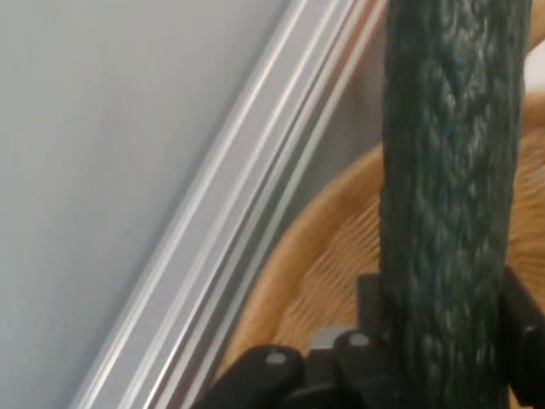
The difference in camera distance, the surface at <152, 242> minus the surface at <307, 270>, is twelve centimetres.
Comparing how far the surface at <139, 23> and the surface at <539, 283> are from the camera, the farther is the surface at <139, 23>.
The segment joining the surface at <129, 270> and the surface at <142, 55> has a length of fourteen centimetres.
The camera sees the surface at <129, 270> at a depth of forty-nine centimetres.
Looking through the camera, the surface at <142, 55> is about forty-six centimetres away.
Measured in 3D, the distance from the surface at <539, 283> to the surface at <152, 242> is twenty-five centimetres.
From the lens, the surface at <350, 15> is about fifty centimetres away.
